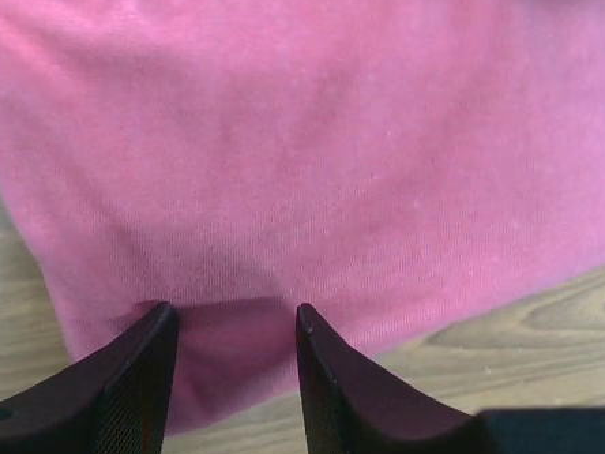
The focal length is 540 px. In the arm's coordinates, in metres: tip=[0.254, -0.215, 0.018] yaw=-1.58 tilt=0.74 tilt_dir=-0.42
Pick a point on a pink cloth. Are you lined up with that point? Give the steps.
Pink cloth: pixel (394, 122)
Spot straight below the gripper: (224, 300)
Gap right in the picture ~ 0.056 m
Gap up in the picture ~ 0.052 m
Picture right, in the arm's axes = (cos(yaw), sin(yaw)) = (cos(-1.58), sin(-1.58)) = (-0.009, -1.000)
Picture up, in the arm's axes = (-sin(yaw), cos(yaw)) = (1.000, -0.009)
Move = gap right * picture right + gap up * picture up = 0.056 * (-0.009, -1.000) + 0.052 * (1.000, -0.009) = (0.051, -0.056) m
Target = tip + move = (0.254, -0.215) + (0.051, -0.056) = (0.305, -0.271) m
Length of the move = sqrt(0.051**2 + (-0.056)**2) = 0.076 m
Lined up (within 0.02 m)? 0.076 >= 0.02, so no
